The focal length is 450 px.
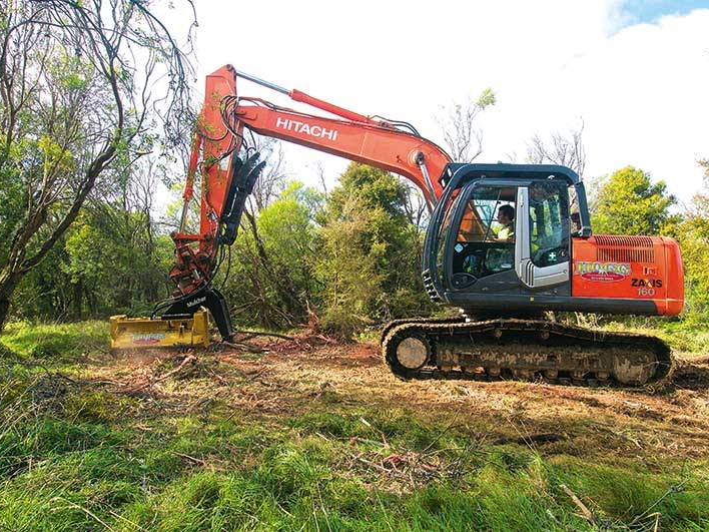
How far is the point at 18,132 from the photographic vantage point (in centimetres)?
892

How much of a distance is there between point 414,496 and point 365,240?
46.7ft

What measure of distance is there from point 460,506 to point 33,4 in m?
5.23

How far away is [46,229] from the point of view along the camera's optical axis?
13.4 m

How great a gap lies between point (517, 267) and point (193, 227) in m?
14.7

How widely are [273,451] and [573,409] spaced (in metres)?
3.21

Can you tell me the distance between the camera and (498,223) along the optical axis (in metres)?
5.97

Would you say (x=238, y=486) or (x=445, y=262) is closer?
(x=238, y=486)

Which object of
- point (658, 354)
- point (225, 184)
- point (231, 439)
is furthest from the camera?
point (225, 184)

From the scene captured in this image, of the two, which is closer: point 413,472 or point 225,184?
point 413,472

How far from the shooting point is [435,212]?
627cm

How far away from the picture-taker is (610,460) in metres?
3.28

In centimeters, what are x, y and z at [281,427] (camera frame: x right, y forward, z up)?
(-61, 379, -134)

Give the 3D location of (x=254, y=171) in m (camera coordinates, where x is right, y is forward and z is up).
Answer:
(-1.68, 7.63, 1.58)

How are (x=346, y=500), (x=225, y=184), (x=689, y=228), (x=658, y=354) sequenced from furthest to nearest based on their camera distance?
(x=689, y=228) > (x=225, y=184) > (x=658, y=354) > (x=346, y=500)

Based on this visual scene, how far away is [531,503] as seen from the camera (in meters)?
2.33

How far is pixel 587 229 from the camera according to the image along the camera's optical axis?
18.8 feet

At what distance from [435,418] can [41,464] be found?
118 inches

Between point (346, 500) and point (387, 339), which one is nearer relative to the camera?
point (346, 500)

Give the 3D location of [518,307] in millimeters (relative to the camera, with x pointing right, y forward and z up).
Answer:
(2135, 5900, -534)

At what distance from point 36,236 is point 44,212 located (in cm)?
451

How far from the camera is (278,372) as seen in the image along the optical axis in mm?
6390

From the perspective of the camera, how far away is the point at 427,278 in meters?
6.42
